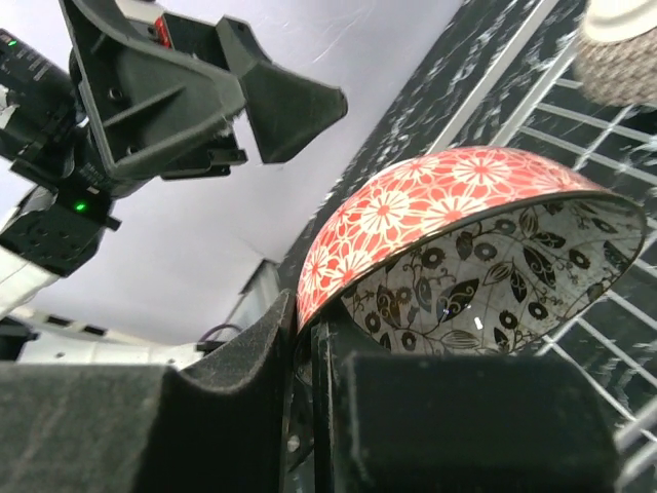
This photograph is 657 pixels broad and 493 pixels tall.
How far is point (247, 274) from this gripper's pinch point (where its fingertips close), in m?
0.714

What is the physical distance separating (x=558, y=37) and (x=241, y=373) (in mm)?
542

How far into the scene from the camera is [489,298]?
0.581 ft

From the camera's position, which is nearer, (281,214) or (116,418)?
(116,418)

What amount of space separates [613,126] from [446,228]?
0.373 metres

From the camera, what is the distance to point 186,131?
0.180m

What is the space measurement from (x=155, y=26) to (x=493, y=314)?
0.250 meters

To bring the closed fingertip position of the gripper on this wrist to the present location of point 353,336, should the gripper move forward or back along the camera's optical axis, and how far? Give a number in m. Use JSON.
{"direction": "back", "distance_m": 0.055}

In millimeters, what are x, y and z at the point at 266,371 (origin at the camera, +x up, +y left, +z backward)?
(-22, 12, -75)

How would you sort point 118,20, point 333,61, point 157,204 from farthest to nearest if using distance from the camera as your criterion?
1. point 157,204
2. point 333,61
3. point 118,20

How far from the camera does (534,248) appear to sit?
160 mm

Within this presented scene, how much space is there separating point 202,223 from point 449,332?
2.123 ft

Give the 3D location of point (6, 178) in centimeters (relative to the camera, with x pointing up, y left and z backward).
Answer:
(10.6, 47.5, -58.8)

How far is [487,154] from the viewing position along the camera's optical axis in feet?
0.362

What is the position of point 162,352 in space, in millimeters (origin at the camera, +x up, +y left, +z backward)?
(-128, 208, -501)

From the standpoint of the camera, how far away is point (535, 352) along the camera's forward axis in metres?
0.341

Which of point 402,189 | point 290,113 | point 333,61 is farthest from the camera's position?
point 333,61

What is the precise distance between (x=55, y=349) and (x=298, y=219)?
18.22 inches

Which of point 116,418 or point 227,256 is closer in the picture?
point 116,418

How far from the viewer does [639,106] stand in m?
0.352

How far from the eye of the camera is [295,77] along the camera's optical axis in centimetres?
23.4

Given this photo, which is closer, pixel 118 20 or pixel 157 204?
pixel 118 20

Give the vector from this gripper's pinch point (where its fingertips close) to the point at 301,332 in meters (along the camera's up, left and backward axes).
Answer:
(-0.006, 0.000, 0.037)

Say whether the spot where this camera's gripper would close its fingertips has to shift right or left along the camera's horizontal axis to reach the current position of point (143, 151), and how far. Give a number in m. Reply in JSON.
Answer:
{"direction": "left", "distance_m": 0.078}

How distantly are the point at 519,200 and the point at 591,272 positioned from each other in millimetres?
77

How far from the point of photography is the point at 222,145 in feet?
0.864

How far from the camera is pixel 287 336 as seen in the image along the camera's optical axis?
0.114 m
